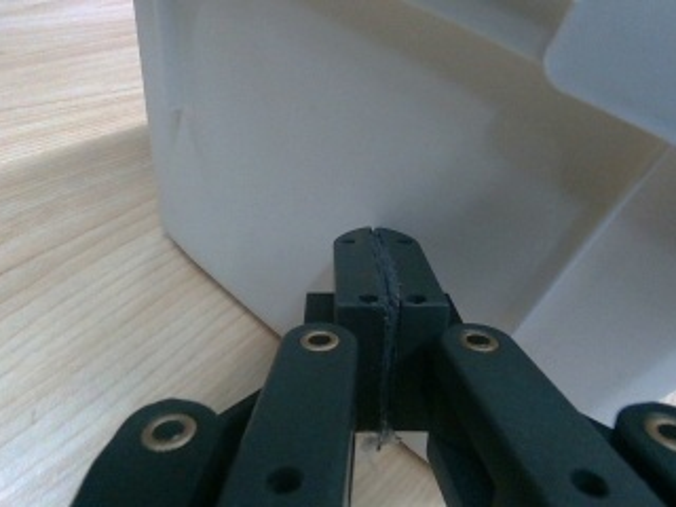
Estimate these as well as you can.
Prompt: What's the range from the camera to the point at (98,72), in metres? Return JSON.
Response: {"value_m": 0.268}

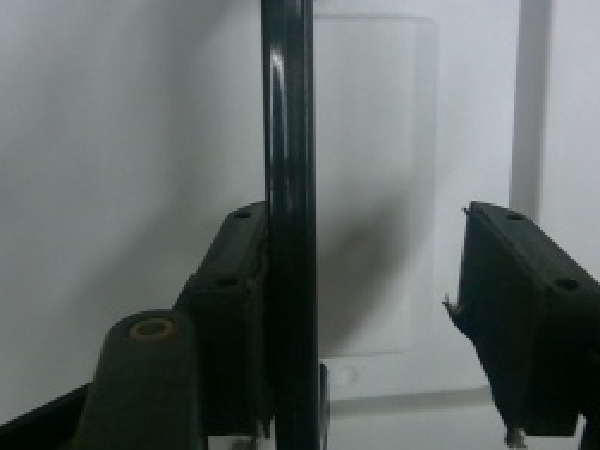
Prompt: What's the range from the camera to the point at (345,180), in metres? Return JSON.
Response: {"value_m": 0.142}

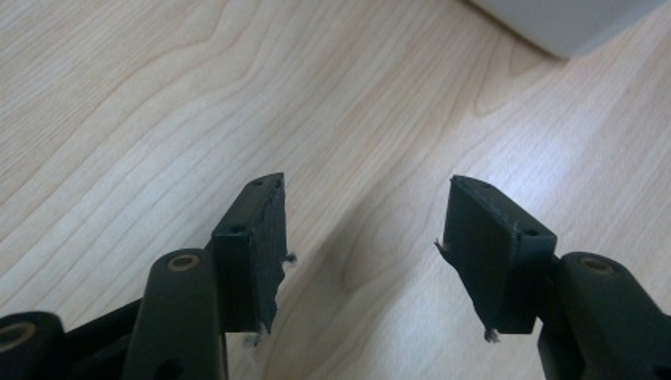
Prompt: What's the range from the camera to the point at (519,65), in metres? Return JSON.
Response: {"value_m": 0.162}

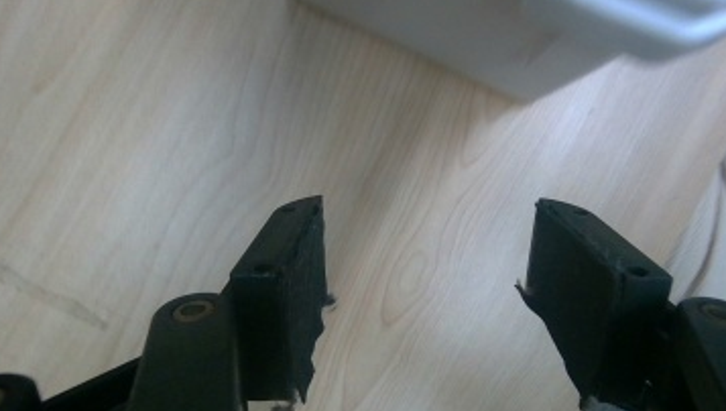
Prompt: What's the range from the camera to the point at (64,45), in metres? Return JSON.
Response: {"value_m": 0.253}

